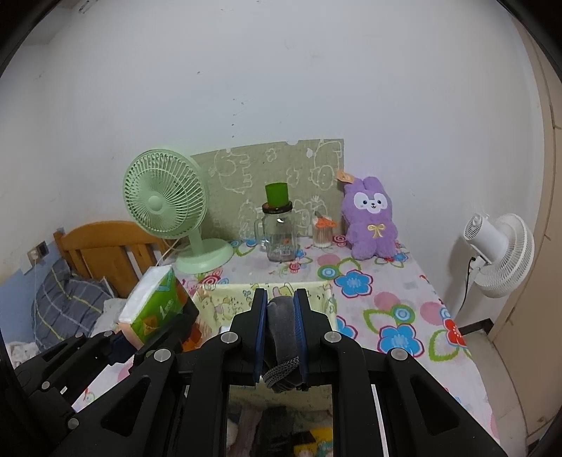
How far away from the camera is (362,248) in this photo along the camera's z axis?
1.591 feet

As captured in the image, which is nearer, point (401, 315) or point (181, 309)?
point (181, 309)

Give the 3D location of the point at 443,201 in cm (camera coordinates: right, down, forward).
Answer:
(53.4, -12.7, 54.9)

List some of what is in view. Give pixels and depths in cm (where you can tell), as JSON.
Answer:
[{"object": "rolled dark grey sock", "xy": [281, 330], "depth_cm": 10.3}, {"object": "flowered tablecloth", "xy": [386, 298], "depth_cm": 36.8}, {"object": "white fan", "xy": [498, 253]}]

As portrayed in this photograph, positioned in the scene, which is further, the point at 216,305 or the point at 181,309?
the point at 216,305

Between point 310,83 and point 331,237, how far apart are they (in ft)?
1.384

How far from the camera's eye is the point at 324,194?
593mm

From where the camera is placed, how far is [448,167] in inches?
19.63

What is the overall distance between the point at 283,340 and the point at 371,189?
1.682ft

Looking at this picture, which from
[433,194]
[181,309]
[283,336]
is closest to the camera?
[283,336]

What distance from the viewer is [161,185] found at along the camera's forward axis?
37.9 cm

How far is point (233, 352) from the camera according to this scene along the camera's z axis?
7.1 centimetres

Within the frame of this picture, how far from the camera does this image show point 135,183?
1.255 ft

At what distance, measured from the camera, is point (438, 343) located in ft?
0.811

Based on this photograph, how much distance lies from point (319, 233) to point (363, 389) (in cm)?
51.8

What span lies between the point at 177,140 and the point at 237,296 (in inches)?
20.22

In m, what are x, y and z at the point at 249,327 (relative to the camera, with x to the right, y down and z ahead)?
(-0.013, 0.037, 0.087)

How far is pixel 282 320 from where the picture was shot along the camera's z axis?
0.105m
